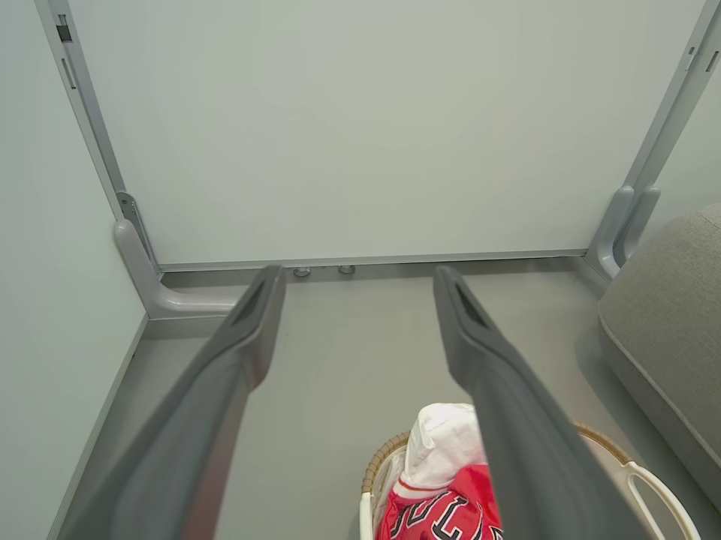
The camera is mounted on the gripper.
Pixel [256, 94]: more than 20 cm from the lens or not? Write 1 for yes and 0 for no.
1

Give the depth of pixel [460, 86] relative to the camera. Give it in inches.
23.1 in

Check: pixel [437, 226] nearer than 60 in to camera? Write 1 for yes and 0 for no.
1

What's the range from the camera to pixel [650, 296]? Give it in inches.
20.4 in

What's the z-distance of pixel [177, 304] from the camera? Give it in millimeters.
608 mm

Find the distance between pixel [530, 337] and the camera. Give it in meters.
0.733 m

